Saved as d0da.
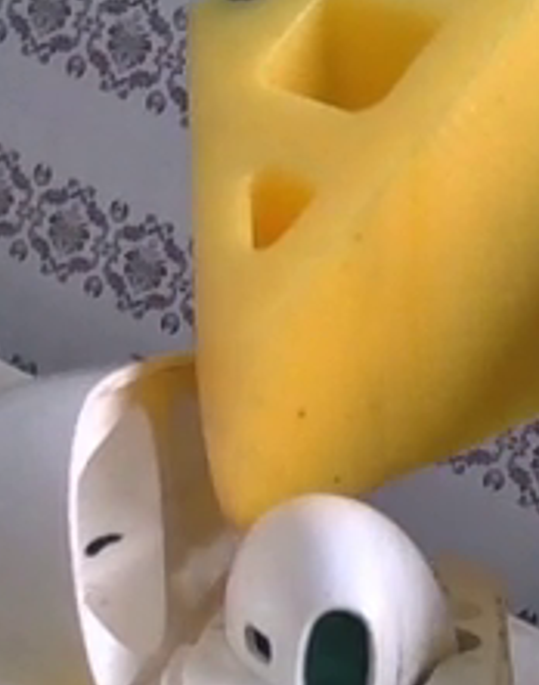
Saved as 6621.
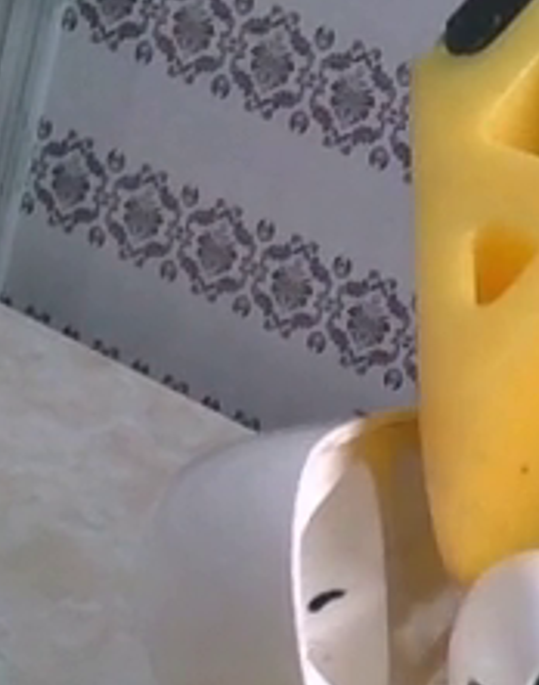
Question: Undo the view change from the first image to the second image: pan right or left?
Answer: right

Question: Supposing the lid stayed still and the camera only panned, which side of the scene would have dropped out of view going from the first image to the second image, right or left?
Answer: right

